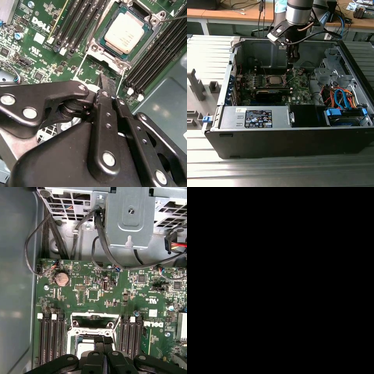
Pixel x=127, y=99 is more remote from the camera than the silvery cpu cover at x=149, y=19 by 6.1 centimetres.
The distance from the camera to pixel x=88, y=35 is 21.1 centimetres.
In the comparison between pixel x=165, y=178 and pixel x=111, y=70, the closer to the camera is pixel x=165, y=178.
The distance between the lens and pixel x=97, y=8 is 19.3 centimetres.
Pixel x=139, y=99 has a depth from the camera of 23.8 centimetres.
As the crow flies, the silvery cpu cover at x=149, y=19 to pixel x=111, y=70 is 8.4 centimetres.
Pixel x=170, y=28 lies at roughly 20.5 centimetres from the camera.
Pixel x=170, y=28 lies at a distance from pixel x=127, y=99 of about 12.0 centimetres.
